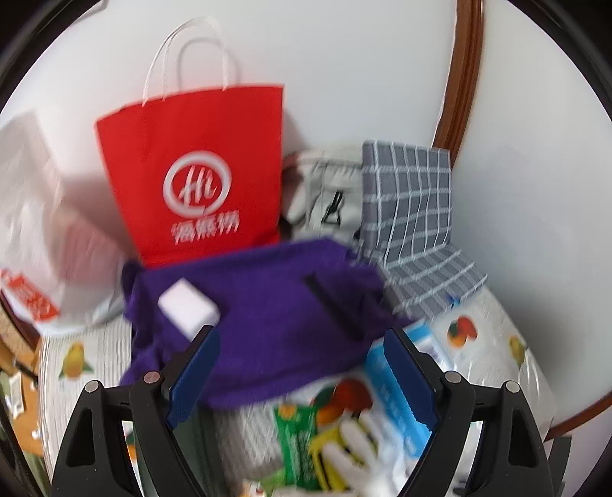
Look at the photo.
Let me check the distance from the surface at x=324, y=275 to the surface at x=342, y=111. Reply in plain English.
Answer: A straight line from the surface at x=324, y=275 to the surface at x=342, y=111 would be 319 mm long.
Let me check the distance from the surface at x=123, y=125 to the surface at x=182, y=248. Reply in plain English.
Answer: A straight line from the surface at x=123, y=125 to the surface at x=182, y=248 would be 197 mm long.
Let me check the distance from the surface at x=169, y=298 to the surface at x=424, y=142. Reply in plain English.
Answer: A straight line from the surface at x=169, y=298 to the surface at x=424, y=142 would be 675 mm long.
